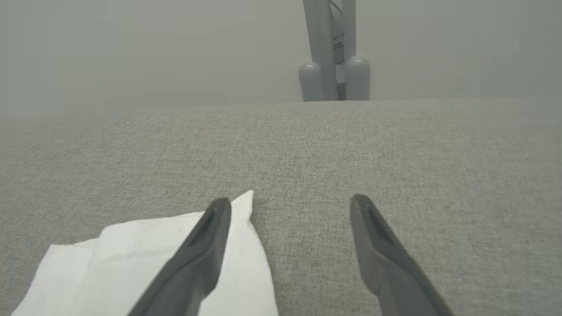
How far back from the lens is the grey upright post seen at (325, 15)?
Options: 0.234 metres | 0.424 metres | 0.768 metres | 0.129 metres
0.424 metres
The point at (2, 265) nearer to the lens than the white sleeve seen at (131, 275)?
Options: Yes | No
No
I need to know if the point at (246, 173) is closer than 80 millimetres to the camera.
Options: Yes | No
No
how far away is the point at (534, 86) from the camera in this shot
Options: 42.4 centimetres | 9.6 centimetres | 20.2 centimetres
42.4 centimetres
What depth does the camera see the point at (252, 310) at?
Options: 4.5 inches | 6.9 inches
4.5 inches
